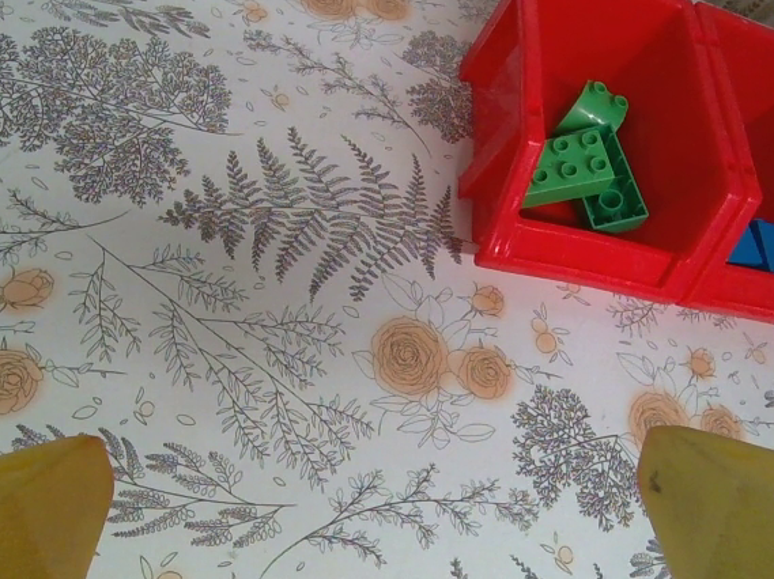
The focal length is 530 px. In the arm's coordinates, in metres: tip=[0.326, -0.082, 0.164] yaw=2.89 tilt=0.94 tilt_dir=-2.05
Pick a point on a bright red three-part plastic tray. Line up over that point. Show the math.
Bright red three-part plastic tray: pixel (705, 76)
Spot straight below the gripper: (267, 496)
Error right in the image ~ 0.215 m
Error up in the image ~ 0.209 m
Image right, in the arm's axes = (cos(yaw), sin(yaw)) = (cos(2.89), sin(2.89)) = (-0.969, 0.249)
Image up, in the arm's axes = (-sin(yaw), cos(yaw)) = (-0.249, -0.969)
Move = error right * image right + error up * image up = 0.215 * (-0.969, 0.249) + 0.209 * (-0.249, -0.969) = (-0.260, -0.149) m
New position = tip + move = (0.326, -0.082) + (-0.260, -0.149) = (0.066, -0.231) m
Distance to move = sqrt((-0.260)**2 + (-0.149)**2) = 0.300 m
Already lined up (within 0.02 m)? 0.300 >= 0.02, so no
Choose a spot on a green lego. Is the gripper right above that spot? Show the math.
Green lego: pixel (574, 169)
Spot straight below the gripper: (267, 496)
Error right in the image ~ 0.150 m
Error up in the image ~ 0.163 m
Image right, in the arm's axes = (cos(yaw), sin(yaw)) = (cos(2.89), sin(2.89)) = (-0.969, 0.249)
Image up, in the arm's axes = (-sin(yaw), cos(yaw)) = (-0.249, -0.969)
Move = error right * image right + error up * image up = 0.150 * (-0.969, 0.249) + 0.163 * (-0.249, -0.969) = (-0.186, -0.121) m
New position = tip + move = (0.326, -0.082) + (-0.186, -0.121) = (0.140, -0.203) m
Distance to move = sqrt((-0.186)**2 + (-0.121)**2) = 0.222 m
Lined up (within 0.02 m)? 0.222 >= 0.02, so no
